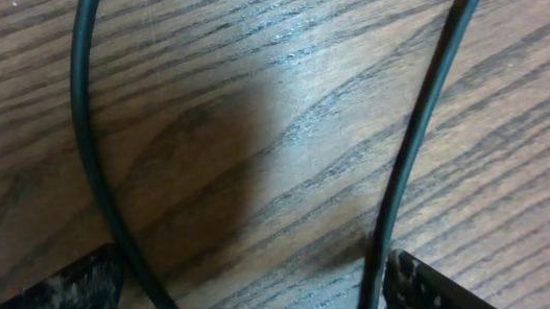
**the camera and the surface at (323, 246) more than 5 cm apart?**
yes

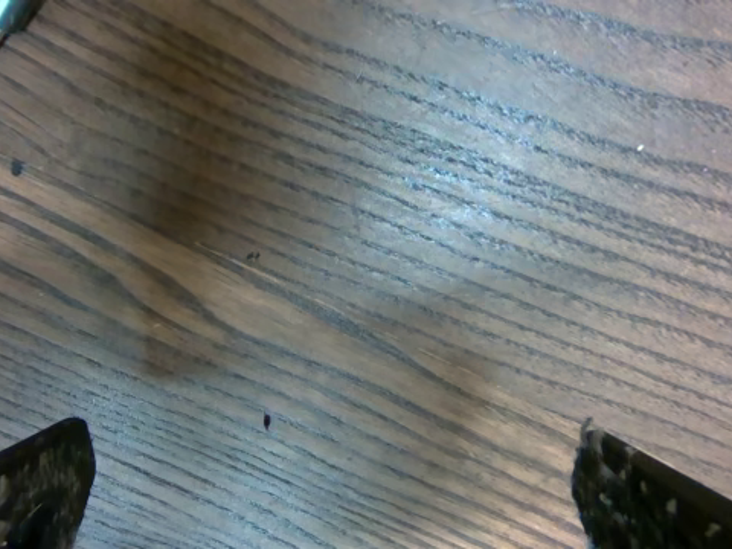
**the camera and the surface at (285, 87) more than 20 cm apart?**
no

